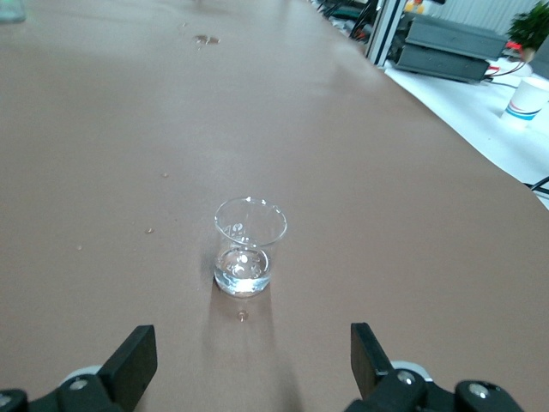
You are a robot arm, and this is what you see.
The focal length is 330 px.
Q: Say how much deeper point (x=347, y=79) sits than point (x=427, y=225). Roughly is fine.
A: 34 cm
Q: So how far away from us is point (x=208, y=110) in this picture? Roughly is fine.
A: 47 cm
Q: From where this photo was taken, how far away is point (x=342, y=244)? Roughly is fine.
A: 31 cm
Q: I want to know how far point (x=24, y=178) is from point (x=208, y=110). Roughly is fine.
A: 24 cm
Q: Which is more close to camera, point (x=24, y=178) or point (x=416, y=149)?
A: Point (x=24, y=178)
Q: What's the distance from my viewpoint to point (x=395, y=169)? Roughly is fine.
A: 43 cm
